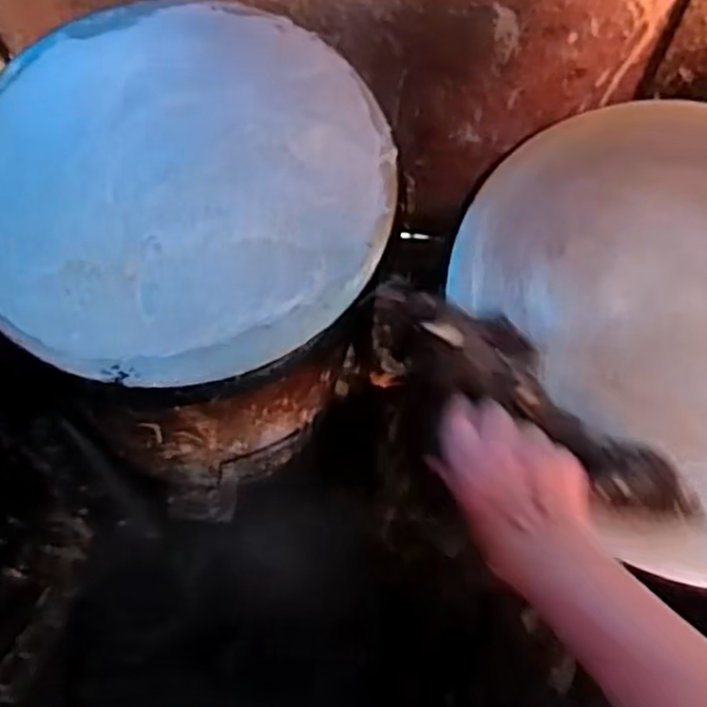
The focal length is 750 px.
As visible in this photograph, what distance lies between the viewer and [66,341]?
549mm

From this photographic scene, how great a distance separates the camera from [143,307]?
22.13 inches

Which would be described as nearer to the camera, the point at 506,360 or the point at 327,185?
the point at 506,360

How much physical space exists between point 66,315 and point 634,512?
43.0cm

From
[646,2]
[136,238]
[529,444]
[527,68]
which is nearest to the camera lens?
[529,444]

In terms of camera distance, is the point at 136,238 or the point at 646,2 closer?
the point at 136,238

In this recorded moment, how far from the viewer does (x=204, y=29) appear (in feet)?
2.15

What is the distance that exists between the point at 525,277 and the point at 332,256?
14.9cm

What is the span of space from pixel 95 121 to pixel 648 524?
0.52m

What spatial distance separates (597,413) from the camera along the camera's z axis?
56.7 centimetres

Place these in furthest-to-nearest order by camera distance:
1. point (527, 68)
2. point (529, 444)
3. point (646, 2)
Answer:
point (527, 68), point (646, 2), point (529, 444)

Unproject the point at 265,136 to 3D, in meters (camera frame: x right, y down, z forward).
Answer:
(-0.077, -0.185, 0.622)

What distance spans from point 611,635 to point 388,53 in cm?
74.1

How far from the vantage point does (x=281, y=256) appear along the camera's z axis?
58.8 cm

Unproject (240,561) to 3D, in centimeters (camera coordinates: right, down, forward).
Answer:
(-20.2, 35.7, 129.4)

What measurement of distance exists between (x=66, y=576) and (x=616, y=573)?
0.63 m

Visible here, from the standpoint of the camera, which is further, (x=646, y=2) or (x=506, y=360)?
(x=646, y=2)

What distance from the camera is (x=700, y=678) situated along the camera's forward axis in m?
0.43

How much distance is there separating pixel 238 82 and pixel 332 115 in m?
0.09

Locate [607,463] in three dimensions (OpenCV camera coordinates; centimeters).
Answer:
(16.4, 7.1, 52.6)

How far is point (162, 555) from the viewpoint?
50.92 inches

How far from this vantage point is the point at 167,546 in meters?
1.30

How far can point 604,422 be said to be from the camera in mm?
566
